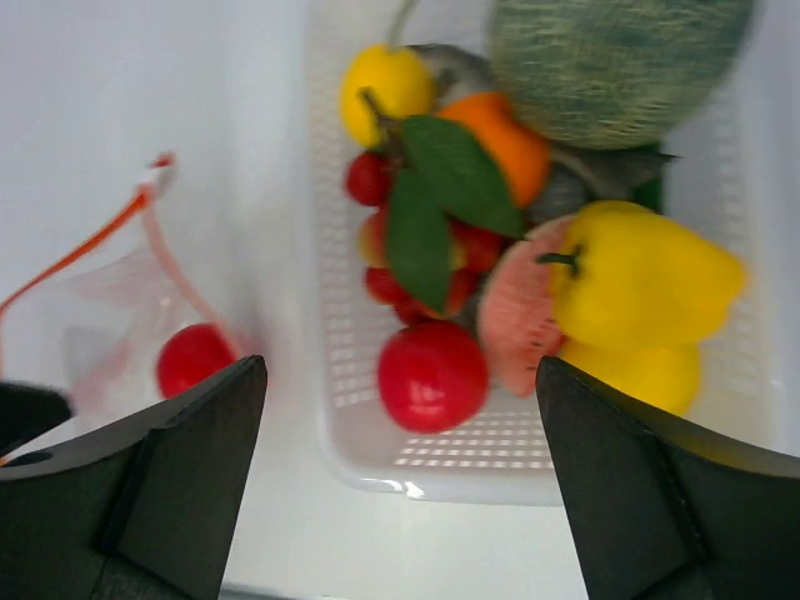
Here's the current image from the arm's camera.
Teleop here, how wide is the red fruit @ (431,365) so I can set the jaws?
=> 7.4 centimeters
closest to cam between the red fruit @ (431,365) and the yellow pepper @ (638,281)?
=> the yellow pepper
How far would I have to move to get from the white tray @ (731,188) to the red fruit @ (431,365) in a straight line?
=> 19.2 centimeters
